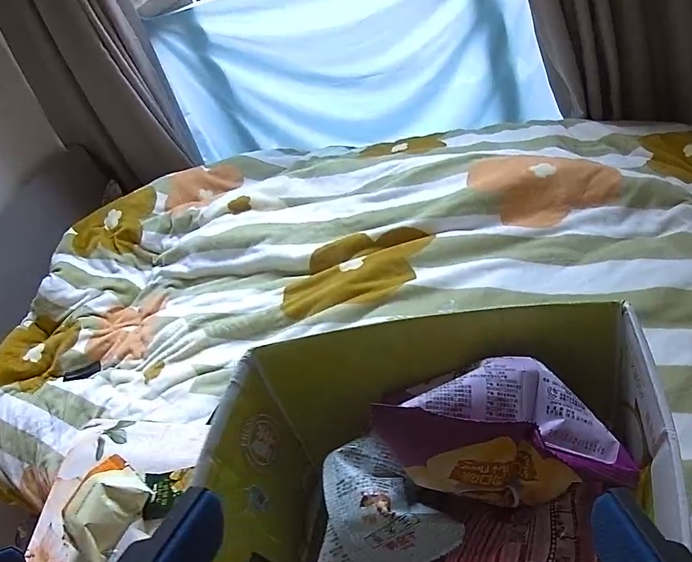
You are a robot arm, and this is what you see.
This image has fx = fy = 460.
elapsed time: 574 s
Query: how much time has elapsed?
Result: 574 s
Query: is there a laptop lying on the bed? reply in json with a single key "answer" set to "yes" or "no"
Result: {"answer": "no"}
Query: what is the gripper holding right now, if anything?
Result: nothing, it looks empty
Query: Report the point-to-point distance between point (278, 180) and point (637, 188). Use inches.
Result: I'd say 34.7 in.
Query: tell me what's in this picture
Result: an open box with snack packets inside sits in front of a bed with a striped, flowery cover, with a light blue cloth hanging over the window behind it.
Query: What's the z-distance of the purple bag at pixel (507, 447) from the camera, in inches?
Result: Somewhere near 7.7 in.
